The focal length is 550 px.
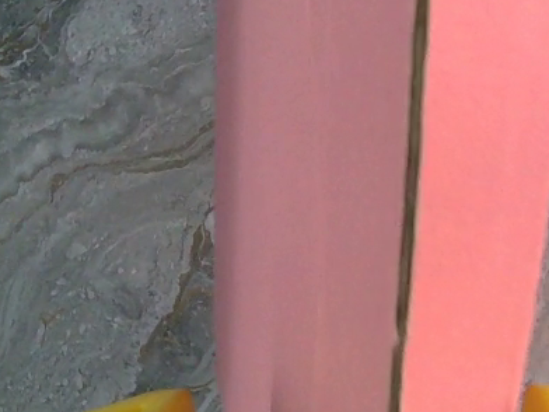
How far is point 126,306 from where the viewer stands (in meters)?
0.245

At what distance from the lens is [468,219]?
0.210 feet

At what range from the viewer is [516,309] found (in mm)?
66

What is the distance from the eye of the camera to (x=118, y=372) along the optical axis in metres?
0.243

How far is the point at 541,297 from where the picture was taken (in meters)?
0.179

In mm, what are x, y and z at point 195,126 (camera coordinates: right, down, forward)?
(-33, -34, 242)

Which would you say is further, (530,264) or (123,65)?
(123,65)

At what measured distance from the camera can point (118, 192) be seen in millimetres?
254

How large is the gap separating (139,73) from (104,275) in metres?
0.091

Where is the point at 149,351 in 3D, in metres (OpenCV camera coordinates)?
(-0.052, 0.061, 0.238)

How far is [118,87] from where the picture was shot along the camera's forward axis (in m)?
0.261

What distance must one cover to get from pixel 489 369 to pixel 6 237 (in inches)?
10.22

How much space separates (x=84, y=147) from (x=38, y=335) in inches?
3.45

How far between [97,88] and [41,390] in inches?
5.44

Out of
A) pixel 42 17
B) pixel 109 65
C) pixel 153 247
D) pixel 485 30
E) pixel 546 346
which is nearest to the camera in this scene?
pixel 485 30

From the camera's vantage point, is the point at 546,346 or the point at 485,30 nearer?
the point at 485,30

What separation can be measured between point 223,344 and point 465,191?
0.154 m

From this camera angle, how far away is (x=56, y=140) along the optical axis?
0.272 metres

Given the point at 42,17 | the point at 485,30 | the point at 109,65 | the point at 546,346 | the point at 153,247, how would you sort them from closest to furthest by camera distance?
the point at 485,30
the point at 546,346
the point at 153,247
the point at 109,65
the point at 42,17

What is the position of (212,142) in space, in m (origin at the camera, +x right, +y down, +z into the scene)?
(-0.026, -0.027, 0.238)

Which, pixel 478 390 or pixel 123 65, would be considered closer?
pixel 478 390

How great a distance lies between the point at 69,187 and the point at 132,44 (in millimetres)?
71

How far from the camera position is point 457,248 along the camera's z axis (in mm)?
65
